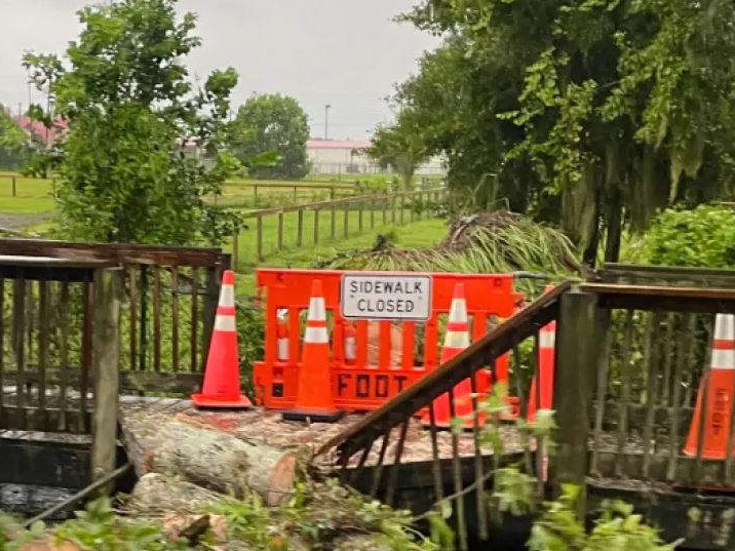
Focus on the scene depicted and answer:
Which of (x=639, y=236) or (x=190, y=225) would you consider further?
(x=639, y=236)

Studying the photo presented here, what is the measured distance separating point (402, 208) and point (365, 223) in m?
1.44

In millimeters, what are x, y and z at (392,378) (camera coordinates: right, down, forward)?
(166, 676, 6705)

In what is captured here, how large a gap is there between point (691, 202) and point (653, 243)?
8.95m

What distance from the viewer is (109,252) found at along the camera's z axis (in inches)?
266

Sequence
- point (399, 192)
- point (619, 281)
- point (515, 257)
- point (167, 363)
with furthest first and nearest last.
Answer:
point (399, 192) > point (515, 257) > point (167, 363) > point (619, 281)

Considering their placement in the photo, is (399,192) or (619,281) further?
(399,192)

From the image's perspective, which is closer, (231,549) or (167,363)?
(231,549)

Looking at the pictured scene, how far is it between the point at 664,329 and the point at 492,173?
11.0 meters

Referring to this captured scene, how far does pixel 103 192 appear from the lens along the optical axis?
28.4 ft

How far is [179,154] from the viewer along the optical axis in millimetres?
9281

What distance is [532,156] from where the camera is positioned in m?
15.8

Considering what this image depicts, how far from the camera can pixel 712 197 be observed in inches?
606

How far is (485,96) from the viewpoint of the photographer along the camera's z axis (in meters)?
16.9

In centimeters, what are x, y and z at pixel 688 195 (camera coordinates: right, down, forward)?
(495, -124, 1556)

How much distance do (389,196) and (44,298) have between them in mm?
25003

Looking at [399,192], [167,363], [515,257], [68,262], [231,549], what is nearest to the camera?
[231,549]

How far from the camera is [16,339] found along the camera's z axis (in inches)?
209

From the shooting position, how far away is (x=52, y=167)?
9.11m

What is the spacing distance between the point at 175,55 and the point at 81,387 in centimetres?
457

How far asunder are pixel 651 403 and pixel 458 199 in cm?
1336

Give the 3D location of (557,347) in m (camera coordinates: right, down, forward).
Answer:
(0.87, 0.33, 4.64)

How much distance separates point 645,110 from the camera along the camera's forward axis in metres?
14.3
